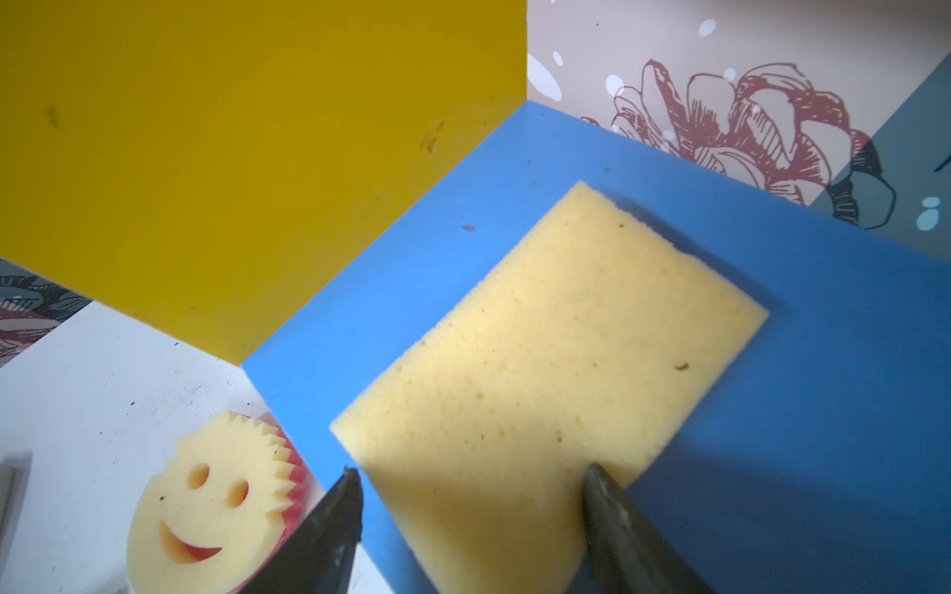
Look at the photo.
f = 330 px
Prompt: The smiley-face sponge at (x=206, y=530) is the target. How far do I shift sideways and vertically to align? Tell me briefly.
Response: I'd say 168 millimetres left and 133 millimetres down.

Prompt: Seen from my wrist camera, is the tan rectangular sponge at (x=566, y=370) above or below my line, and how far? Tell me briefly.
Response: Just 21 millimetres up.

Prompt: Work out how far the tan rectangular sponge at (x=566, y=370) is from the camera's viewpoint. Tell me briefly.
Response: 104 millimetres or so.

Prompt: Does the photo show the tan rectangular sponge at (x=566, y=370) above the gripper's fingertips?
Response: Yes.

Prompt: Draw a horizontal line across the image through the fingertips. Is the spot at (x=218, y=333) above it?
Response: Yes.

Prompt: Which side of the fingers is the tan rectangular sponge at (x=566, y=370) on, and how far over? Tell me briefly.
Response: For the tan rectangular sponge at (x=566, y=370): 30 millimetres right.

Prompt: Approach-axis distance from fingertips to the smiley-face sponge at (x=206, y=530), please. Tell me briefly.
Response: That'd be 64 millimetres.

